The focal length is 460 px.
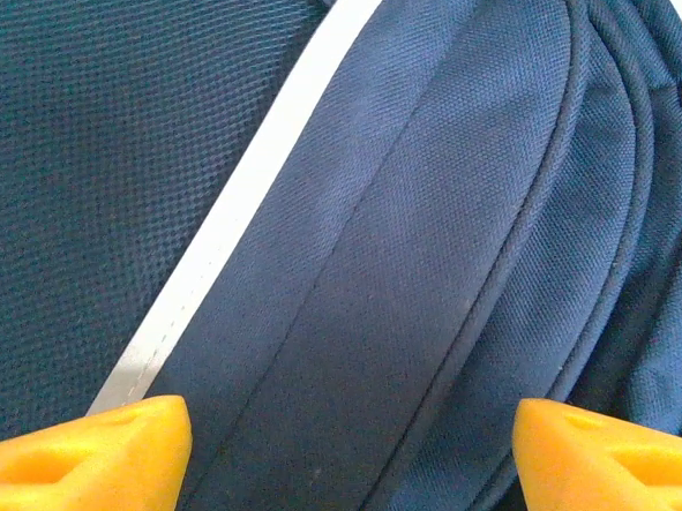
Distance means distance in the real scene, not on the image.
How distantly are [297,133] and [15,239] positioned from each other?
63mm

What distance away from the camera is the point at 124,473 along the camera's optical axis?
0.231 ft

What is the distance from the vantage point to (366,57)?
10.2 cm

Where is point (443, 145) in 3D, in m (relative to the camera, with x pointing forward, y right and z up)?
(0.106, 0.024, 0.026)

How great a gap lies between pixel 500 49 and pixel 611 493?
9.5 centimetres

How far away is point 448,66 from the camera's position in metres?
0.109

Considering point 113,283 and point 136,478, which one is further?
point 113,283

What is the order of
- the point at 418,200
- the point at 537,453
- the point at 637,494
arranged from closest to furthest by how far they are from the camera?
the point at 637,494 → the point at 537,453 → the point at 418,200

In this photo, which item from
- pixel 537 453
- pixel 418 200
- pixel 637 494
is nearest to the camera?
pixel 637 494

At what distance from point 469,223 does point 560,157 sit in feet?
0.086

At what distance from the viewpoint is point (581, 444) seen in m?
0.071

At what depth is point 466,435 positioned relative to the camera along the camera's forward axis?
0.106 m

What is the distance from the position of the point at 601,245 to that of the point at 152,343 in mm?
104

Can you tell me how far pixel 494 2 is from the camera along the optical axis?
11.2cm

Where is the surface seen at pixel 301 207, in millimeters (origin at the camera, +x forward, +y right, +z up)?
(100, -9, 11)

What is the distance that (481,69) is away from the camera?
4.27 inches

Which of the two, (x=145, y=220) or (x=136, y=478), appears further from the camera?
(x=145, y=220)

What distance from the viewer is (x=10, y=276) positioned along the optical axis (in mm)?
95

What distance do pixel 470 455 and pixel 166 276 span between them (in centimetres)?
8.0

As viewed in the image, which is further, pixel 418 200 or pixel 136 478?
pixel 418 200

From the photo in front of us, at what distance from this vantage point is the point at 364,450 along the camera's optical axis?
0.322ft

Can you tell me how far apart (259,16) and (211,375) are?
0.266 feet

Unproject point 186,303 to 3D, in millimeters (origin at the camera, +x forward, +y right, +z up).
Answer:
(96, -32, -10)
